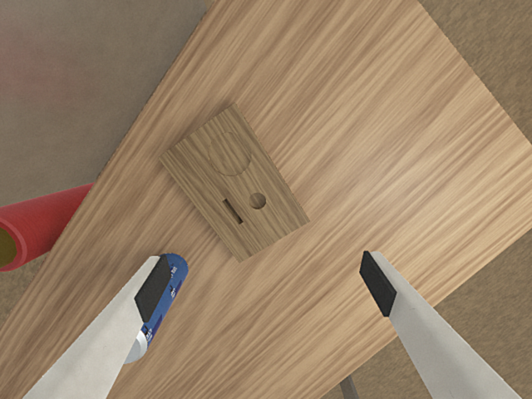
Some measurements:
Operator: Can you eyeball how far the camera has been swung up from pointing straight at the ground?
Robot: About 16 deg
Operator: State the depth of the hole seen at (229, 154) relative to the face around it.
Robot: About 0.3 cm
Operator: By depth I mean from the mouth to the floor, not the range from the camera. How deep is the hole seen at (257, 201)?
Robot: About 0.8 cm
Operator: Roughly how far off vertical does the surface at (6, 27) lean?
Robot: About 0 deg
